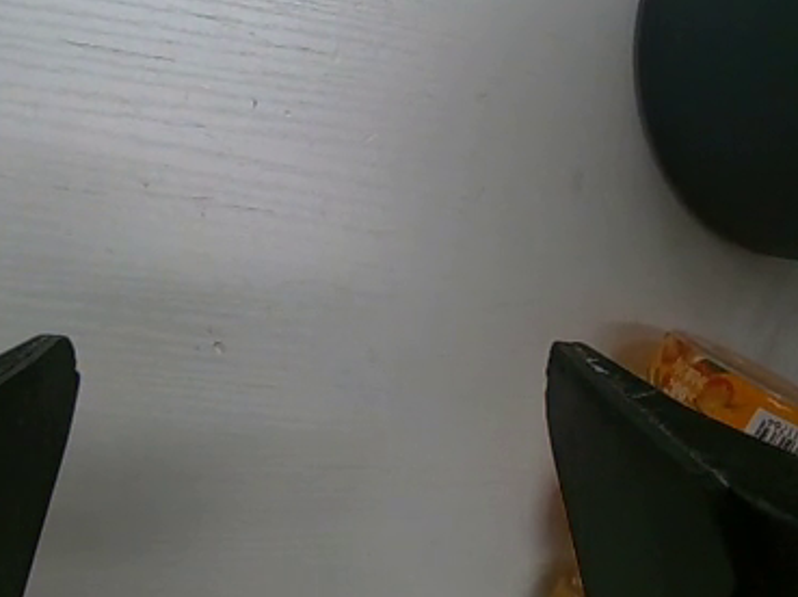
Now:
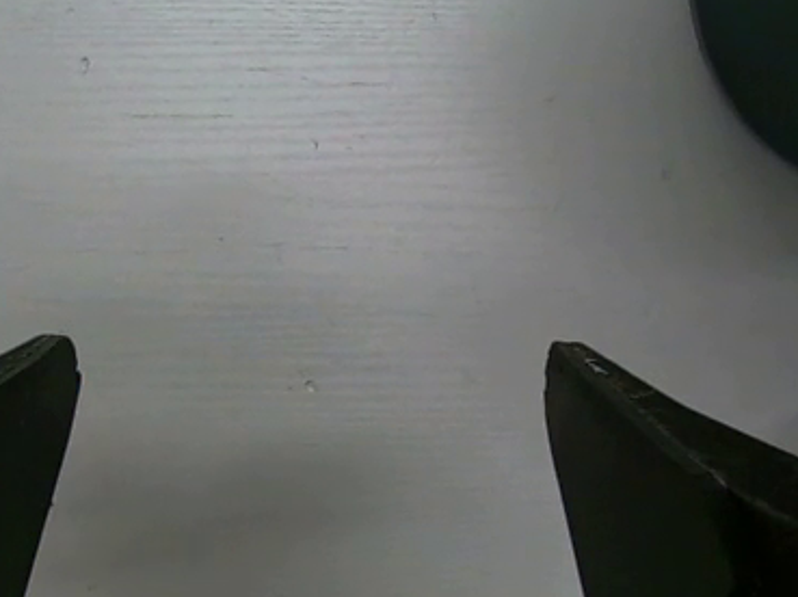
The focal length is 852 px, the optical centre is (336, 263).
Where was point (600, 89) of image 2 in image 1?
[527, 93]
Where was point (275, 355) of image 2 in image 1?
[186, 312]
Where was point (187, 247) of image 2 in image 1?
[108, 189]
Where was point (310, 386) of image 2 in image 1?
[217, 347]
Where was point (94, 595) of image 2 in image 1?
out of view
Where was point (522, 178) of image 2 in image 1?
[446, 167]
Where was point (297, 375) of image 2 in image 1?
[205, 334]
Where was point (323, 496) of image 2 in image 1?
[216, 461]
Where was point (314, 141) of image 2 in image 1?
[253, 99]
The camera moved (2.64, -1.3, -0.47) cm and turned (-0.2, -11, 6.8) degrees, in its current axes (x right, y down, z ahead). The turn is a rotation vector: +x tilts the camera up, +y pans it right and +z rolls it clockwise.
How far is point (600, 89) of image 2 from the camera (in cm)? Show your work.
Match in image 1: (527, 93)
Lens distortion: small
Without the rotation = (527, 93) rotated by (0.2, 11, -6.8) degrees = (685, 46)
Disparity in x = 685 - 600 = 85 px
Pixels from centre = 685 - 336 = 349 px
Depth = (focal length * move right - pixels from centre * move ahead) / disparity = (852 * 2.64 - 349 * (-0.47)) / 85 = (2249.28 - (-164.03)) / 85 = 2413.31 / 85 = 28.4 cm
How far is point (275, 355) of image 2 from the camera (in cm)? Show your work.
Match in image 1: (186, 312)
Lens distortion: small
Without the rotation = (186, 312) rotated by (0.2, 11, -6.8) degrees = (357, 316)
Disparity in x = 357 - 275 = 82 px
Pixels from centre = 357 - 336 = 21 px
Depth = (focal length * move right - pixels from centre * move ahead) / disparity = (852 * 2.64 - 21 * (-0.47)) / 82 = (2249.28 - (-9.87)) / 82 = 2259.15 / 82 = 27.6 cm
